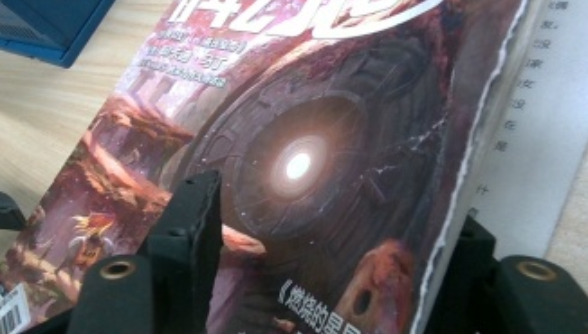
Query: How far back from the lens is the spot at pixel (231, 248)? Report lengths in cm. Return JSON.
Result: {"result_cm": 10.8}
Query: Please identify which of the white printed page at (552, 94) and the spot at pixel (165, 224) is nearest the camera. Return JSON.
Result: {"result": "spot at pixel (165, 224)"}
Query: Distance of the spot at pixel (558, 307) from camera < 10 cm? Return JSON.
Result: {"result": true}
